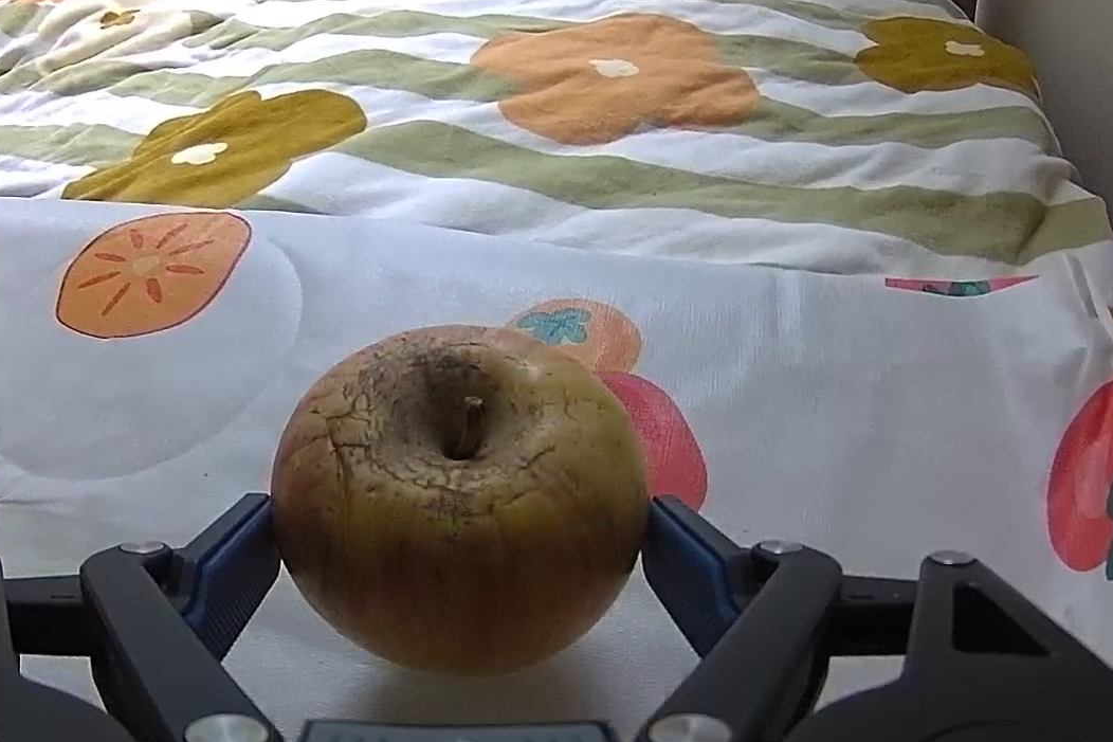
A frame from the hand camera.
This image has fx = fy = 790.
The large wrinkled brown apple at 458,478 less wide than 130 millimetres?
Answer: yep
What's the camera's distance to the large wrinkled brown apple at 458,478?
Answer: 116 millimetres
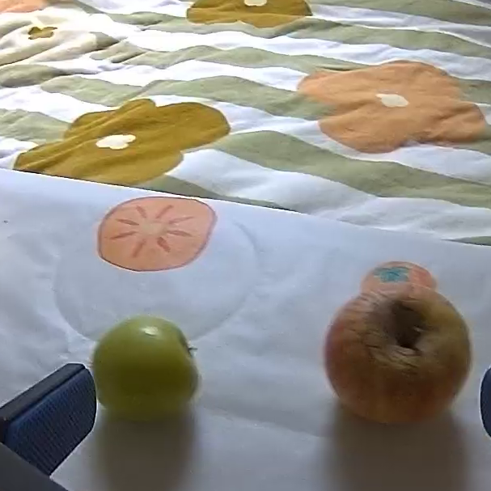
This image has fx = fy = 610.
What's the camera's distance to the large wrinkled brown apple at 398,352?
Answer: 272 millimetres
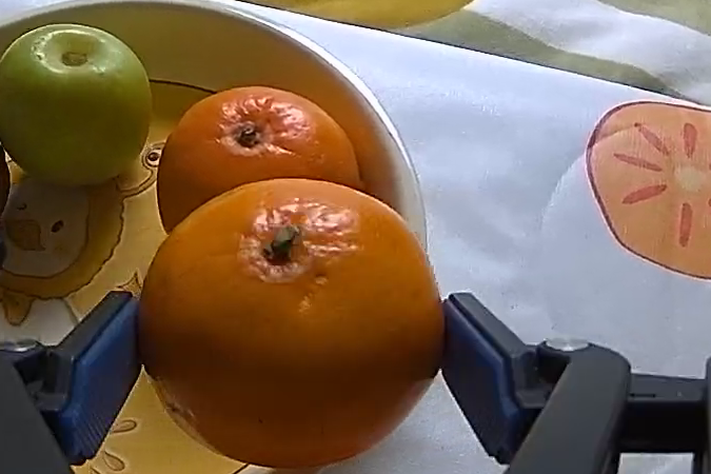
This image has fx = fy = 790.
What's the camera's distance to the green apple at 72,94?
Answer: 232 millimetres
